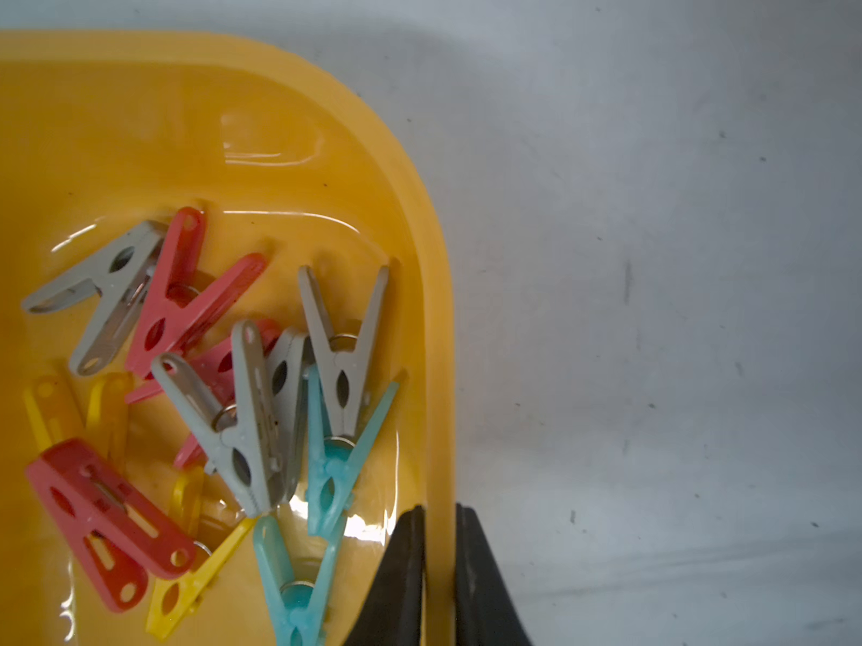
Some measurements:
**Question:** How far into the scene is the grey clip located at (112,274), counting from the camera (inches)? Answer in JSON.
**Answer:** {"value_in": 4.9}

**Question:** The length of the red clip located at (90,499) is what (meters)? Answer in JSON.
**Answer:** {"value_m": 0.050}

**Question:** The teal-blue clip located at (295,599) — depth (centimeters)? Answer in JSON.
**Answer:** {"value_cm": 13.0}

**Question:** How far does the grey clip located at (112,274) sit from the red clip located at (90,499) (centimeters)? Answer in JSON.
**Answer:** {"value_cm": 6.9}

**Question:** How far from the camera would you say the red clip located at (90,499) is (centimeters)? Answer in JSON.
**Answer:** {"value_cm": 11.7}

